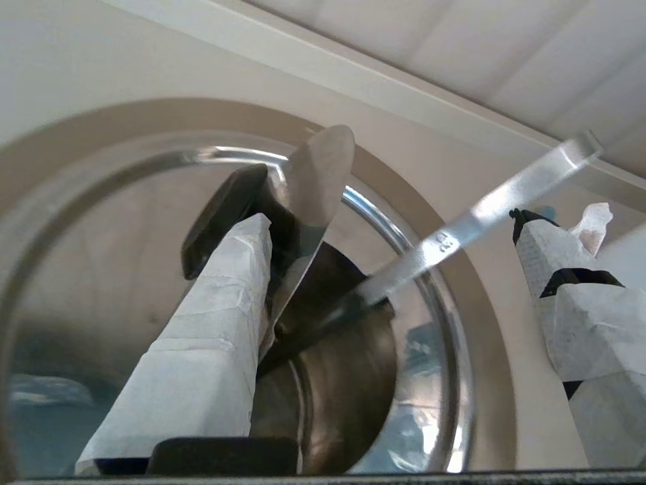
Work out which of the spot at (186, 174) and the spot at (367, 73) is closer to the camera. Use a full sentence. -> When the spot at (186, 174) and the spot at (367, 73) are compared by distance to the camera, the closer is the spot at (186, 174).
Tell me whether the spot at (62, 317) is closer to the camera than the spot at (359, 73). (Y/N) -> Y
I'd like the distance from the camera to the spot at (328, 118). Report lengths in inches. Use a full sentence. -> Along the camera's viewing axis, the spot at (328, 118) is 12.0 inches out.
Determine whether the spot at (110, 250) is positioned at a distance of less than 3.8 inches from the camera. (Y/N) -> N
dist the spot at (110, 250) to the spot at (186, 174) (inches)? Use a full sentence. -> The distance from the spot at (110, 250) to the spot at (186, 174) is 2.2 inches.
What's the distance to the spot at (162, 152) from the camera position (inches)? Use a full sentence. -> The spot at (162, 152) appears at a camera distance of 9.2 inches.
